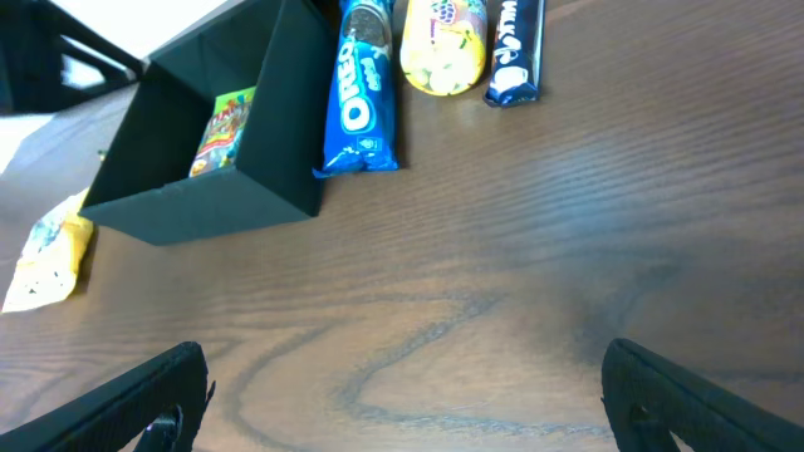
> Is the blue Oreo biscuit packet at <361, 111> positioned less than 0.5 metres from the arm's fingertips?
Yes
